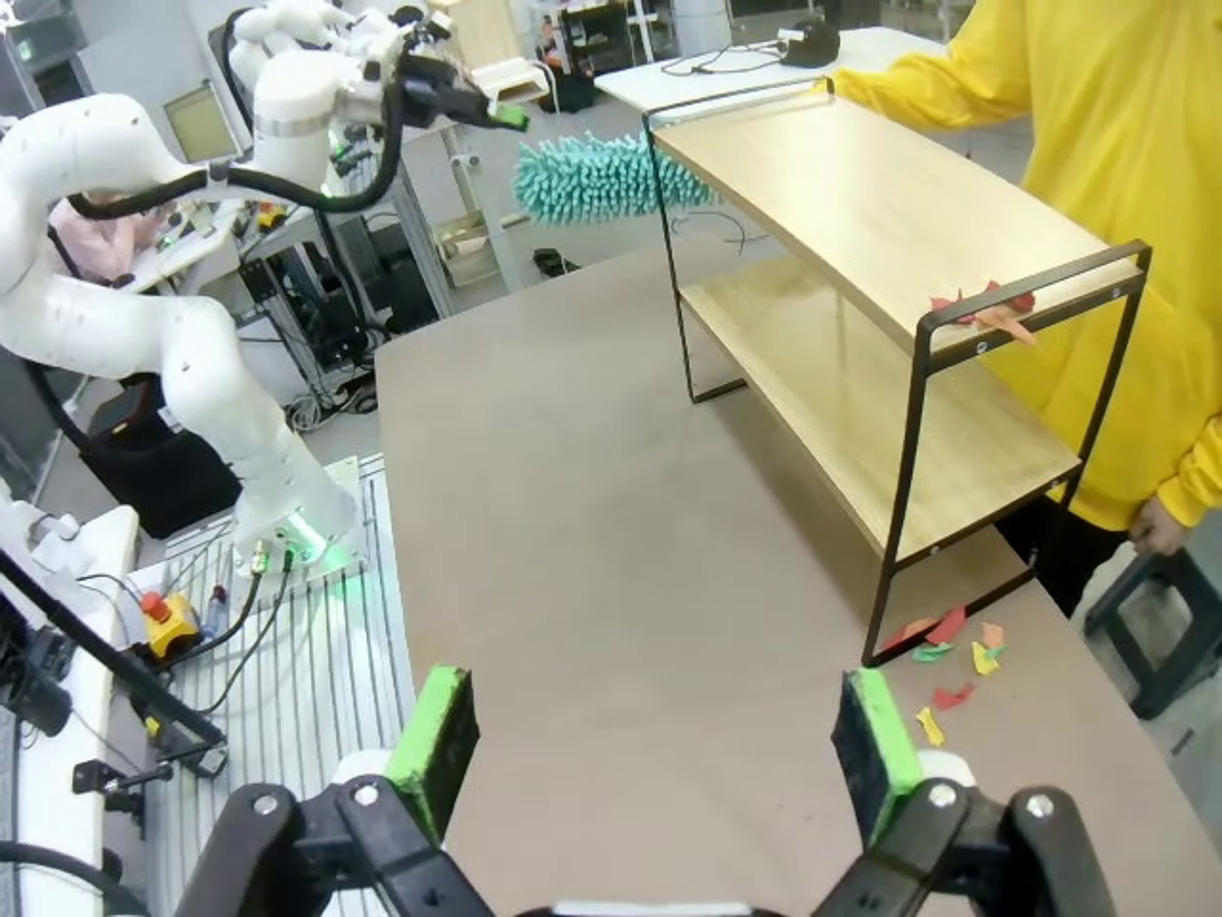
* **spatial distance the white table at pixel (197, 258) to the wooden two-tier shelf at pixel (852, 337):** 2.14 m
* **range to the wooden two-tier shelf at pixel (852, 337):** 0.61 m
